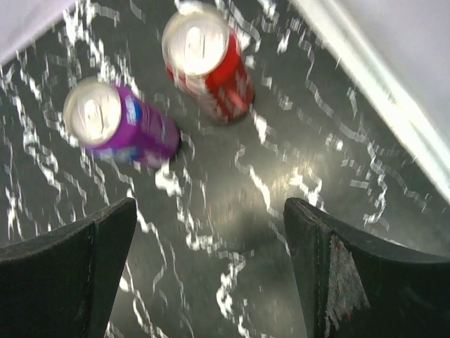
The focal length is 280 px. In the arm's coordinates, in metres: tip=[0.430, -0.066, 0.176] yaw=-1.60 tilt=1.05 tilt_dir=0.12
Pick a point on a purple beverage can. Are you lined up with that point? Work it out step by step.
Purple beverage can: pixel (121, 128)
Spot straight below the gripper: (251, 207)
Error right in the picture ≈ -0.090 m
Error up in the picture ≈ 0.062 m
Picture right, in the arm's axes = (cos(yaw), sin(yaw)) = (cos(-1.60), sin(-1.60)) = (-0.029, -1.000)
Picture up, in the arm's axes = (-sin(yaw), cos(yaw)) = (1.000, -0.029)
Move = error right × picture right + error up × picture up = -0.090 × (-0.029, -1.000) + 0.062 × (1.000, -0.029) = (0.065, 0.088) m
Goal = tip + move = (0.430, -0.066) + (0.065, 0.088) = (0.495, 0.022) m
Length of the move = √(0.065² + 0.088²) = 0.109 m
Lined up (within 0.02 m)? 0.109 ≥ 0.02, so no
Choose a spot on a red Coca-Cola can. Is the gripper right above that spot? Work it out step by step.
Red Coca-Cola can: pixel (202, 49)
Spot straight below the gripper: (251, 207)
Error right in the picture ≈ -0.019 m
Error up in the picture ≈ 0.117 m
Picture right, in the arm's axes = (cos(yaw), sin(yaw)) = (cos(-1.60), sin(-1.60)) = (-0.029, -1.000)
Picture up, in the arm's axes = (-sin(yaw), cos(yaw)) = (1.000, -0.029)
Move = error right × picture right + error up × picture up = -0.019 × (-0.029, -1.000) + 0.117 × (1.000, -0.029) = (0.118, 0.016) m
Goal = tip + move = (0.430, -0.066) + (0.118, 0.016) = (0.548, -0.050) m
Length of the move = √(0.118² + 0.016²) = 0.119 m
Lined up (within 0.02 m)? 0.119 ≥ 0.02, so no
